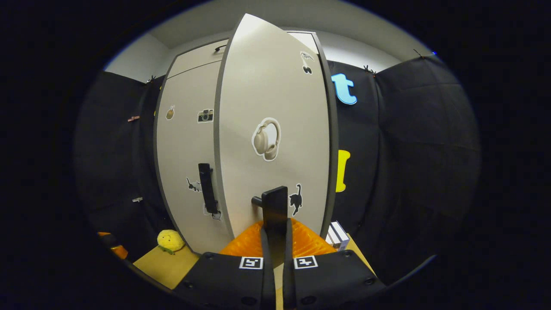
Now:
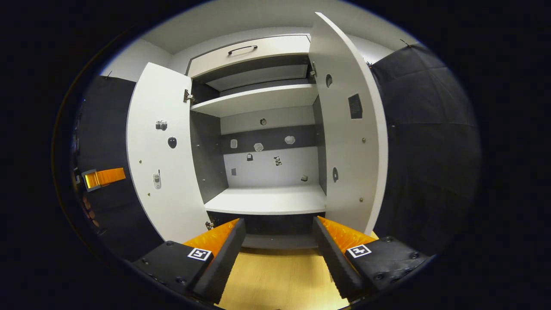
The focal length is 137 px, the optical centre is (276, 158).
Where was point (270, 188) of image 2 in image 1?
hidden
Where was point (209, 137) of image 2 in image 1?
hidden
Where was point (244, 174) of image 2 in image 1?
hidden
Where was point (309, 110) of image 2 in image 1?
hidden
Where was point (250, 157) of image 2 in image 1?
hidden
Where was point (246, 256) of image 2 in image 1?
hidden
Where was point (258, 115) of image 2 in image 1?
hidden
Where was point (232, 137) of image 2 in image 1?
hidden
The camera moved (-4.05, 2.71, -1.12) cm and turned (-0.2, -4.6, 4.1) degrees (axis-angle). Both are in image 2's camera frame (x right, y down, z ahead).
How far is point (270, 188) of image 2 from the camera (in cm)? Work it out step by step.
Same point in image 1: hidden, so can't triangulate
Depth by eye ~ 73.3 cm
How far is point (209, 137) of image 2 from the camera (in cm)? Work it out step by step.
Same point in image 1: hidden, so can't triangulate
Depth by eye ~ 64.6 cm
